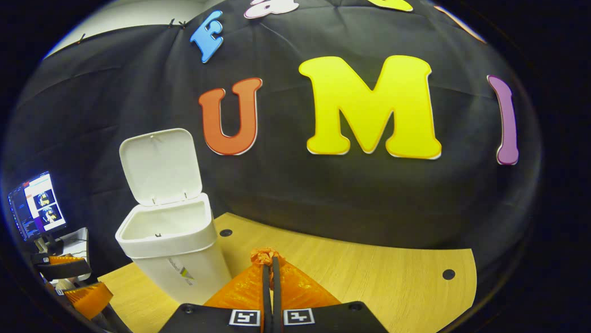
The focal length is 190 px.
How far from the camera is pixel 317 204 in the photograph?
56.2 centimetres

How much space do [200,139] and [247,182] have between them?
0.987 ft

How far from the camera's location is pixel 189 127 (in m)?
0.705

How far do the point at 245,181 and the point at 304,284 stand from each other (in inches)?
23.32

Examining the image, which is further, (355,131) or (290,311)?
(355,131)

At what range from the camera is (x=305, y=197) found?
570 mm

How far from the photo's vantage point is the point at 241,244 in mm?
584

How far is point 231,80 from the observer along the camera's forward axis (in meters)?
0.544

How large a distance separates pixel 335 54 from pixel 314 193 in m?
0.473

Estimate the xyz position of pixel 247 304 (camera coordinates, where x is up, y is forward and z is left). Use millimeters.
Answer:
(-82, 66, 22)

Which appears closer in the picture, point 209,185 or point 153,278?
point 153,278

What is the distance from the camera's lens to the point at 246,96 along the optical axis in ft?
1.754

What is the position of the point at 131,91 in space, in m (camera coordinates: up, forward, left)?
(0.454, 0.538, 0.778)

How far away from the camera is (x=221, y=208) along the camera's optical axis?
768 millimetres

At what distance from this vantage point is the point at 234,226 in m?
0.703

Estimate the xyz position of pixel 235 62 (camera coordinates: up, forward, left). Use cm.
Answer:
(42.7, 51.9, 19.4)

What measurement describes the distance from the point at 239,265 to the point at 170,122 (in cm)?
82.9

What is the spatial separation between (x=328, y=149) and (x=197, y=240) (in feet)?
1.316

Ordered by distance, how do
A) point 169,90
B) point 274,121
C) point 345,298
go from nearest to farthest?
point 345,298, point 274,121, point 169,90

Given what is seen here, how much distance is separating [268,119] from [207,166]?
0.384 m

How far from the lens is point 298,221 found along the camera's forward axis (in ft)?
2.038

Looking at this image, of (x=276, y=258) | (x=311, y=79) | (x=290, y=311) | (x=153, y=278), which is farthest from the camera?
(x=311, y=79)

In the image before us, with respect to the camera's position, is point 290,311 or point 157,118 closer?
point 290,311
